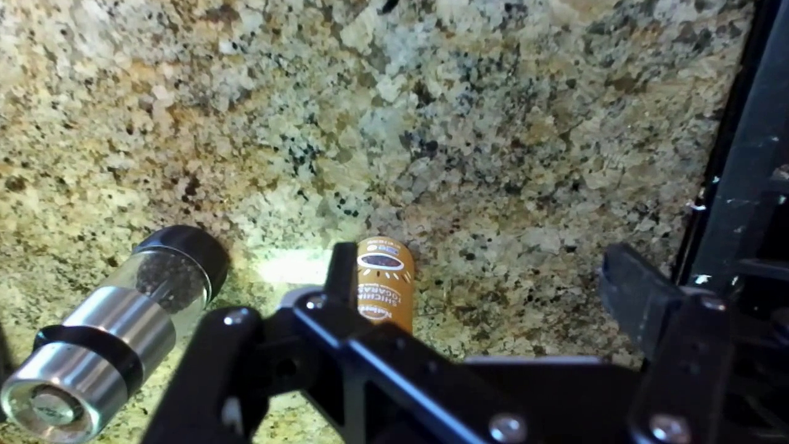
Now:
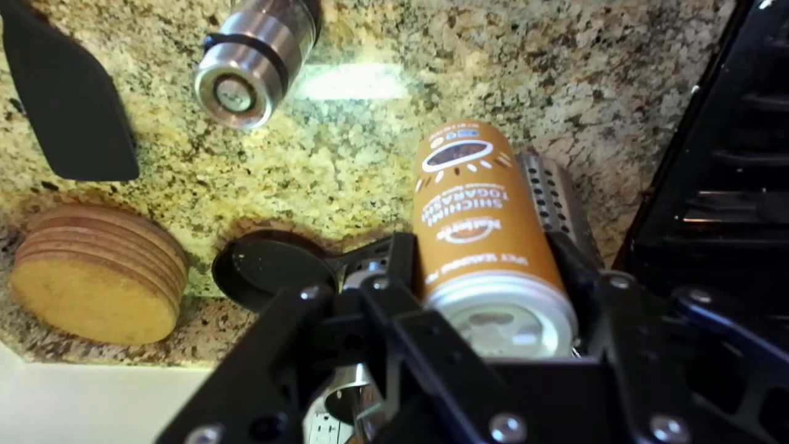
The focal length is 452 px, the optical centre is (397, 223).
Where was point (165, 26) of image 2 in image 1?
[60, 265]
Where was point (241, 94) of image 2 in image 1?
[61, 409]
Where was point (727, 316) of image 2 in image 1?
on the gripper
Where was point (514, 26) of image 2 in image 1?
[438, 281]
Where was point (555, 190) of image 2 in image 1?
out of view
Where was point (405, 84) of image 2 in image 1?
hidden
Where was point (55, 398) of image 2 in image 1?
out of view
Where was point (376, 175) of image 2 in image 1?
[296, 419]
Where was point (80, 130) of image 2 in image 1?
out of view
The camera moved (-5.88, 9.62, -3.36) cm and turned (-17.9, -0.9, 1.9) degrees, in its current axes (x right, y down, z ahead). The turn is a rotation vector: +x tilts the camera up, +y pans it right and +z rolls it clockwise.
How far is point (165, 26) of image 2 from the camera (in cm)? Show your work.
In image 1: (60, 265)
Lens distortion: small
Corrected for the turn = (60, 265) rotated by (17.9, 0.9, -1.9) degrees = (65, 134)
Disparity in y = 134 - 26 = 108 px
Pixels from centre = 134 - 223 = -89 px
Depth = (focal length * move down - pixels from centre * move ahead) / disparity = (452 * 9.62 - (-89) * (-3.36)) / 108 = (4348.24 - 299.04) / 108 = 4049.2 / 108 = 37.5 cm
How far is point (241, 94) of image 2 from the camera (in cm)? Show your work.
In image 1: (61, 409)
Lens distortion: small
Corrected for the turn = (61, 409) rotated by (17.9, 0.9, -1.9) degrees = (100, 267)
Disparity in y = 267 - 94 = 173 px
Pixels from centre = 267 - 223 = 44 px
Depth = (focal length * move down - pixels from centre * move ahead) / disparity = (452 * 9.62 - 44 * (-3.36)) / 173 = (4348.24 - (-147.84)) / 173 = 4496.08 / 173 = 26.0 cm
